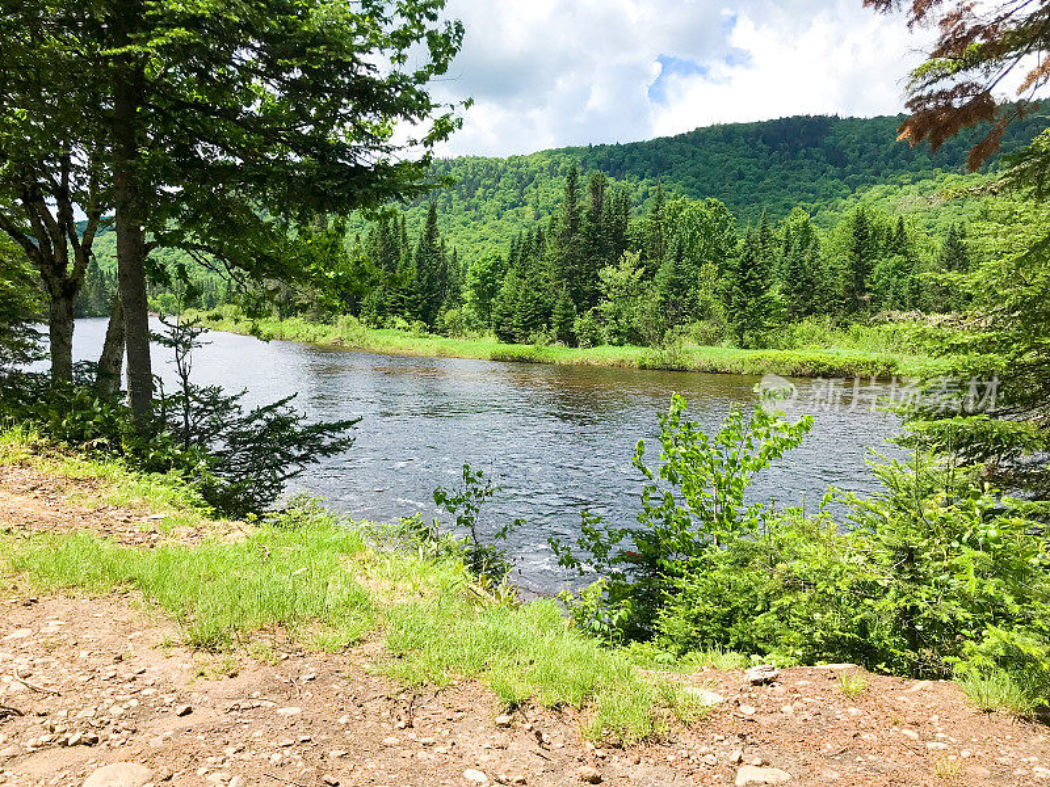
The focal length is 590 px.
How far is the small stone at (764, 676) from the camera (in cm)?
418.4
